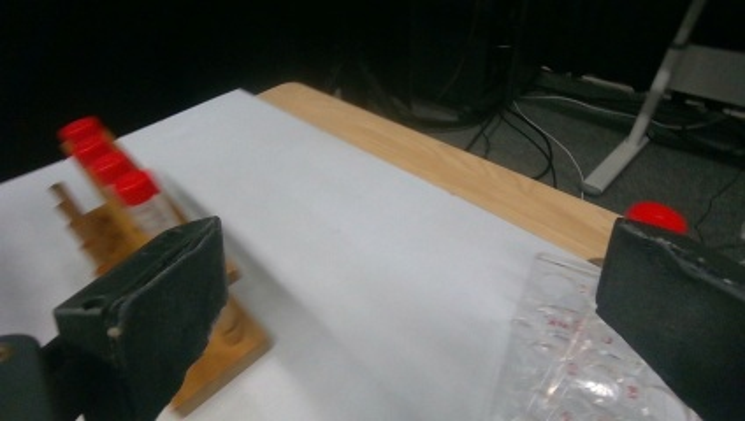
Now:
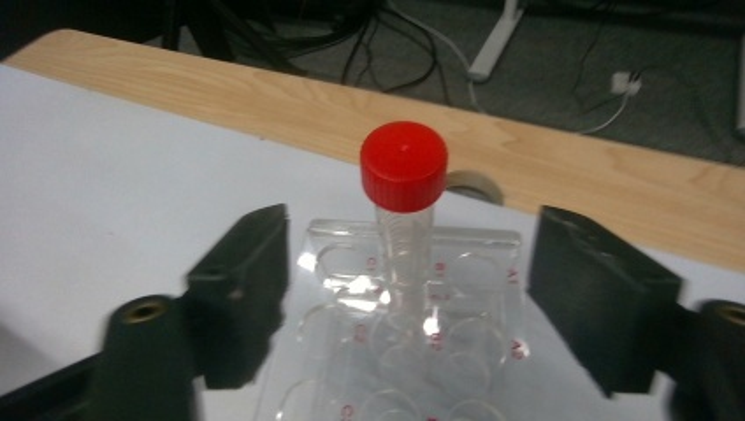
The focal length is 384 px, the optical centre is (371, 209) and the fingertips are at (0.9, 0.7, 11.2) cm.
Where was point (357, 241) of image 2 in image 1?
[572, 272]
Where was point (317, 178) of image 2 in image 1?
[496, 232]
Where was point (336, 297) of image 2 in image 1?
[546, 315]
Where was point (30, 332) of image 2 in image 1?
[283, 280]
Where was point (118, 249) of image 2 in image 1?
[343, 243]
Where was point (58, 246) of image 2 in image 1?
[300, 230]
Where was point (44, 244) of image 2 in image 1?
[291, 226]
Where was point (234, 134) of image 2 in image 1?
[430, 185]
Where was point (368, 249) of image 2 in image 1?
[579, 279]
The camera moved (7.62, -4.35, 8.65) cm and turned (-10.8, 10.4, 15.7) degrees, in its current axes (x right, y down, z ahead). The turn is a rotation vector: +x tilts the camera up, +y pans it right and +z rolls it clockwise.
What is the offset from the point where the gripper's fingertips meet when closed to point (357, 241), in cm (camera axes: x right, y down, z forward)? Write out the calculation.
Match in image 1: (572, 272)
Lens distortion: small
Without the rotation = (572, 272) rotated by (10.8, -10.4, -15.7) degrees = (490, 155)
Disparity in x = 490 - 357 = 133 px
Pixels from centre = 490 - 371 = 119 px
Depth = (focal length × move right - pixels from centre × move ahead) / disparity = (384 × 7.62 - 119 × 8.65) / 133 = (2926.08 - 1029.35) / 133 = 1896.73 / 133 = 14.3 cm
Right of the camera = (x - centre x) × depth / focal length = (357 - 371) × 14.3 / 384 = -0.5 cm
Down from the camera = (y - centre y) × depth / focal length = (241 - 209) × 14.3 / 384 = 1.2 cm
Offset = (right, down, depth) - fingertips = (-0.5, 1.2, 14.3) - (0.9, 0.7, 11.2) = (-1.4, 0.5, 3.1) cm
Between the fingers? no
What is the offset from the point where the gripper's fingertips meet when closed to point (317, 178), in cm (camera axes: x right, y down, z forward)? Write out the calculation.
Match in image 1: (496, 232)
Lens distortion: small
Without the rotation = (496, 232) rotated by (10.8, -10.4, -15.7) degrees = (416, 136)
Disparity in x = 416 - 317 = 99 px
Pixels from centre = 416 - 371 = 45 px
Depth = (focal length × move right - pixels from centre × move ahead) / disparity = (384 × 7.62 - 45 × 8.65) / 99 = (2926.08 - 389.25) / 99 = 2536.83 / 99 = 25.6 cm
Right of the camera = (x - centre x) × depth / focal length = (317 - 371) × 25.6 / 384 = -3.6 cm
Down from the camera = (y - centre y) × depth / focal length = (178 - 209) × 25.6 / 384 = -2.1 cm
Offset = (right, down, depth) - fingertips = (-3.6, -2.1, 25.6) - (0.9, 0.7, 11.2) = (-4.5, -2.8, 14.4) cm
Between the fingers? no
